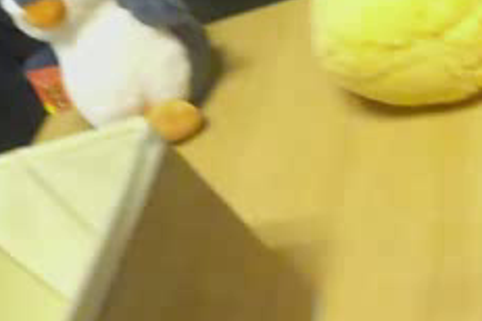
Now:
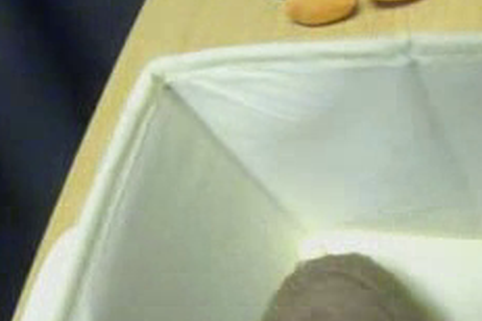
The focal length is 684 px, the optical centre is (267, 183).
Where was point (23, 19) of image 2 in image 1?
out of view
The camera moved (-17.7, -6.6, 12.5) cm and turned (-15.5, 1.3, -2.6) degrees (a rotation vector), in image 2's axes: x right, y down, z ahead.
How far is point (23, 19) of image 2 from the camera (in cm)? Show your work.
In image 1: out of view, so can't triangulate
Depth by eye ≈ 76.0 cm
